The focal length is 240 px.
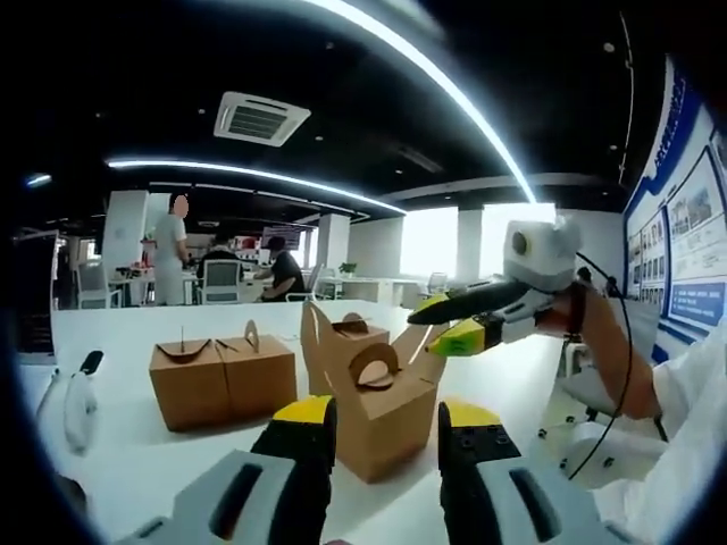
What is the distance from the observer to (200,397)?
0.644 ft

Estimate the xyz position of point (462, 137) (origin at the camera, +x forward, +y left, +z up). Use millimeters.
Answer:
(2452, -1042, 1941)

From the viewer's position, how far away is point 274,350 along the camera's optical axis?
282 mm

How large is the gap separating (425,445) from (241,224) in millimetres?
6240

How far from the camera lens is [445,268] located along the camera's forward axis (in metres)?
4.654

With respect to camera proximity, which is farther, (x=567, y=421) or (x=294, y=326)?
(x=567, y=421)

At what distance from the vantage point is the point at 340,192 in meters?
4.218

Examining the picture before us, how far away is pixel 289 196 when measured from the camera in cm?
454.4

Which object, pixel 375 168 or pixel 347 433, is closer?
pixel 347 433

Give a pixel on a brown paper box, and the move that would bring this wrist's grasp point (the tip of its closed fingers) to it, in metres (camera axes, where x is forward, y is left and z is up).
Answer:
[384, 422], offset (0.051, -0.006, -0.056)

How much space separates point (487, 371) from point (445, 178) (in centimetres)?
402.0

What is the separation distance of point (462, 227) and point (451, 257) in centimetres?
64.2

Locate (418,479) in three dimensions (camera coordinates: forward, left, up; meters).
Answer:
(0.176, -0.037, -0.181)

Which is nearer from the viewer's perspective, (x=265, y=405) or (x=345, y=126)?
(x=265, y=405)

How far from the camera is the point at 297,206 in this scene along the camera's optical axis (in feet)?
16.562

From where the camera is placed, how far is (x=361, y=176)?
3.806 meters

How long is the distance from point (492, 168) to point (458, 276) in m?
2.148

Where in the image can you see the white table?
(136,454)

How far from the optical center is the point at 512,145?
7.539ft
